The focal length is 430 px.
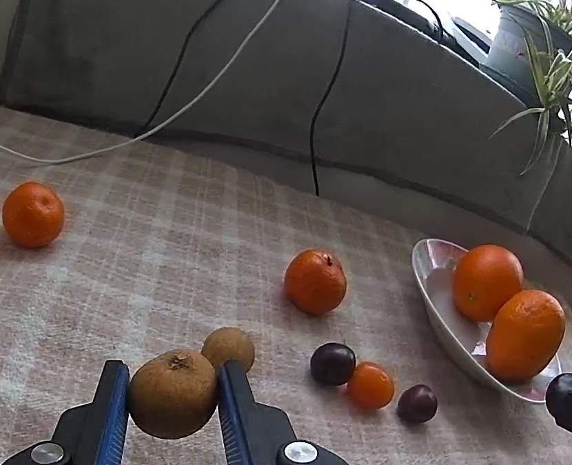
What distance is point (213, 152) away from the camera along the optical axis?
1.388 ft

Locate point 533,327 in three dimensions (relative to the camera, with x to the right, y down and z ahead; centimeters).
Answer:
(18.5, 6.2, 26.7)

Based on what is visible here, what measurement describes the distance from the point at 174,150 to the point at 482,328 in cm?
32.1

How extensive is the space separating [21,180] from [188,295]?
0.477 feet

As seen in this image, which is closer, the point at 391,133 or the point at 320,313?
the point at 320,313

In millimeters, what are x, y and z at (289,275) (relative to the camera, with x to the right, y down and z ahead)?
(3, 26, 265)

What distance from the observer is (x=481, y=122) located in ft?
1.482

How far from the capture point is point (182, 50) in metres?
0.357

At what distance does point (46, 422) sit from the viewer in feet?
0.441

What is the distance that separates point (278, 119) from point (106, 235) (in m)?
0.229

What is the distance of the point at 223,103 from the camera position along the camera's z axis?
0.398m

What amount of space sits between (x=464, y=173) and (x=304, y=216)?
9.24 inches

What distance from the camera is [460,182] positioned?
48.7 cm

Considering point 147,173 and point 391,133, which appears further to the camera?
point 391,133

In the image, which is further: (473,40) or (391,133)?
(473,40)

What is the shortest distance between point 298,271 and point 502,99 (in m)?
0.362

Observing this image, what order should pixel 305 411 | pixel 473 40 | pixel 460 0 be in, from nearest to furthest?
pixel 305 411
pixel 473 40
pixel 460 0

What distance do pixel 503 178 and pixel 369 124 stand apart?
19.5 centimetres

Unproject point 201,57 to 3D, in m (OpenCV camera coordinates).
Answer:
(-0.071, -0.164, 0.368)

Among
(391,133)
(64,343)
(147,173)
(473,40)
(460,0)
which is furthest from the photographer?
(460,0)

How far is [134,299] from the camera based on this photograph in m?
0.213

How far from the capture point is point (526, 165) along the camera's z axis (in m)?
0.476

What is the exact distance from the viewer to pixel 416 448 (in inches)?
8.34
